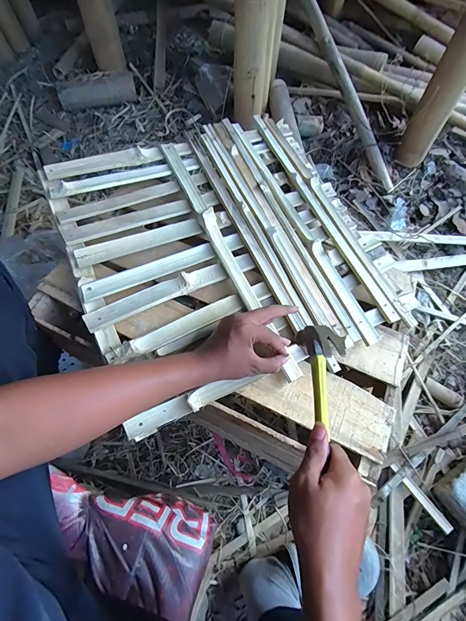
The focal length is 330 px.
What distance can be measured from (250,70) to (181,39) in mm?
629

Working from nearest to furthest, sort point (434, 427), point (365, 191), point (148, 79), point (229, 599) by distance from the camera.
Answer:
point (229, 599)
point (434, 427)
point (365, 191)
point (148, 79)

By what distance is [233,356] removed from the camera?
448 millimetres

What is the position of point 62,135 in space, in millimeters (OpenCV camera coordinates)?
(-573, -589, 1096)

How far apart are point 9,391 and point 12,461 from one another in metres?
0.066

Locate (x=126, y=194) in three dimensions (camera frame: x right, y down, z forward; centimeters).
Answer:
(-19.2, -21.0, 58.9)

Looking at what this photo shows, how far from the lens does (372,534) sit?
704 mm

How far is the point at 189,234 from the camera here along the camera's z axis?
1.881 ft

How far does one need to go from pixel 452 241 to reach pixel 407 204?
179 millimetres

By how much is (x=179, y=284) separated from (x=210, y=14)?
1.391 metres

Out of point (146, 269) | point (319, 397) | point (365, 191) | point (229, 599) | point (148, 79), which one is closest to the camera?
point (319, 397)

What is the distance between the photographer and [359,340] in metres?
0.520

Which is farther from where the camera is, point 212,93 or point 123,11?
point 123,11

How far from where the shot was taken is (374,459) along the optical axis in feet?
1.473

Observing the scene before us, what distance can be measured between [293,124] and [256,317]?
875 millimetres

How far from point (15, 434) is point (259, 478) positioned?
22.70 inches

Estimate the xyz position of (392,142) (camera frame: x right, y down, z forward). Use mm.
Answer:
(546, -578, 1119)

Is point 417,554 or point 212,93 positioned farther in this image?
point 212,93

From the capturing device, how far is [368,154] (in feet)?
3.524

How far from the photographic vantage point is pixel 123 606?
441 millimetres

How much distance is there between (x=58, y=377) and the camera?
0.359m

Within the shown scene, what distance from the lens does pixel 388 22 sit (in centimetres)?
136.3

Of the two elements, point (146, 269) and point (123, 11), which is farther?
point (123, 11)
